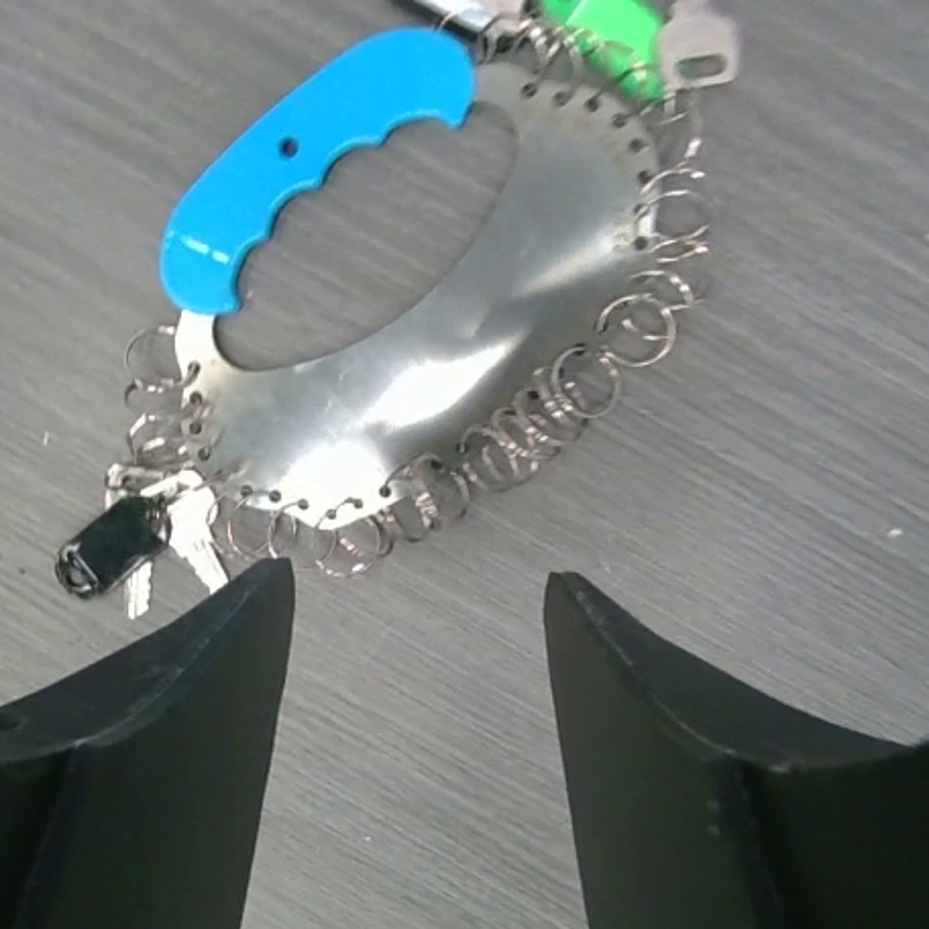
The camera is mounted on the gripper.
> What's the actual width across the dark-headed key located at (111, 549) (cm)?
2.1 centimeters
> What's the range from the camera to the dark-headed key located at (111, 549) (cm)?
26.3 centimeters
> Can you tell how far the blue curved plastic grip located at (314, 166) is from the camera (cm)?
24.3 centimeters
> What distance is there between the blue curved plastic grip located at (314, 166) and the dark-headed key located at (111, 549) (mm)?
139 millimeters
